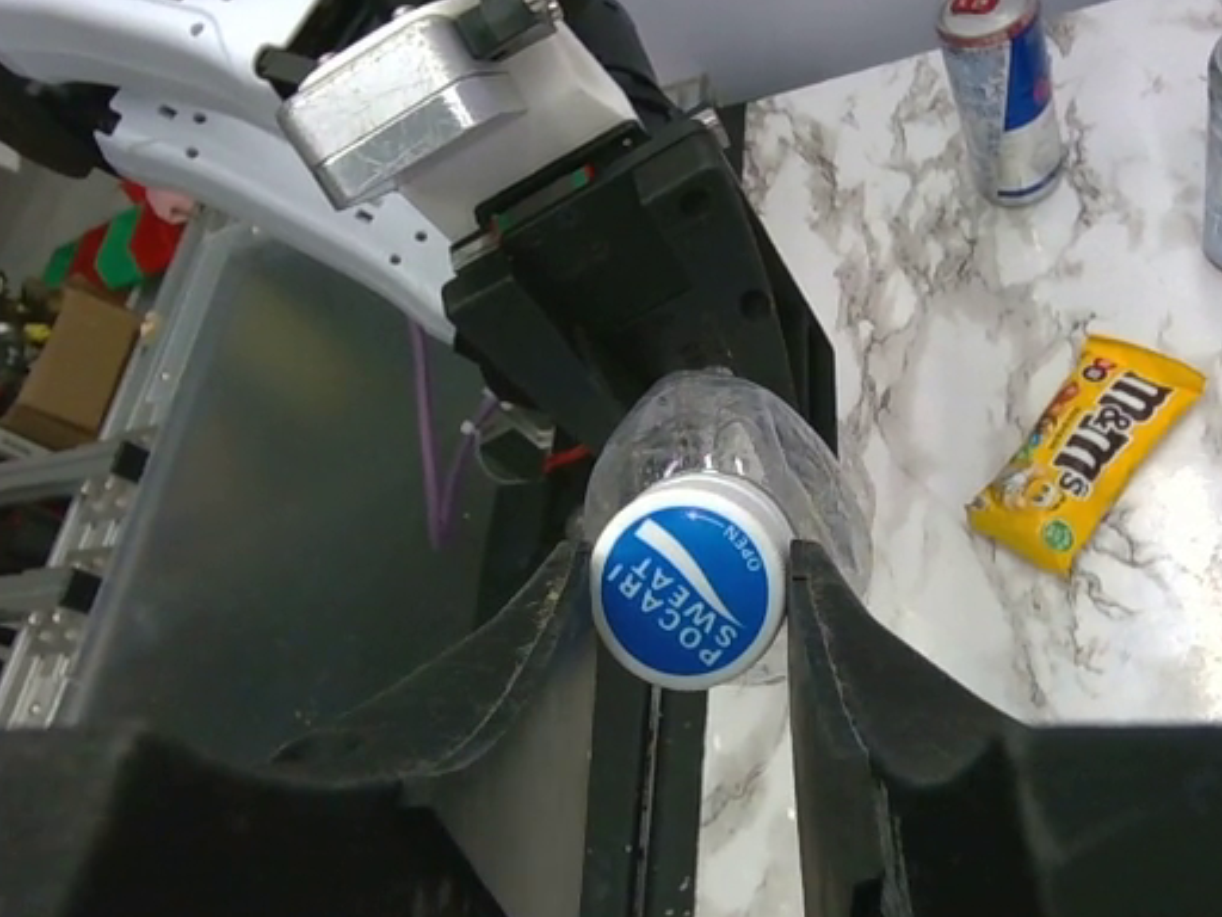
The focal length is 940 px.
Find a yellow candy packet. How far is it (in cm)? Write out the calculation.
Pixel: (1127, 392)
Edges: (1012, 551), (1154, 353)
Apparent size = sqrt((1154 - 1012)^2 + (551 - 353)^2) = 244 px
Physical size: about 12.9 cm
Depth = focal length * physical size / apparent size = 940 * 12.9 / 244 = 49.7 cm
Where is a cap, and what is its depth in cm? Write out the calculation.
Pixel: (688, 567)
Edges: (692, 474), (692, 688)
Apparent size = 688 - 474 = 214 px
Physical size: about 3.1 cm
Depth = focal length * physical size / apparent size = 940 * 3.1 / 214 = 13.6 cm
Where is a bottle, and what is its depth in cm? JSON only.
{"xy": [714, 471], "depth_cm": 15.0}
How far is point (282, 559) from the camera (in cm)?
68.4
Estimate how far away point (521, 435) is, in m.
0.63
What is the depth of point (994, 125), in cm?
51.6
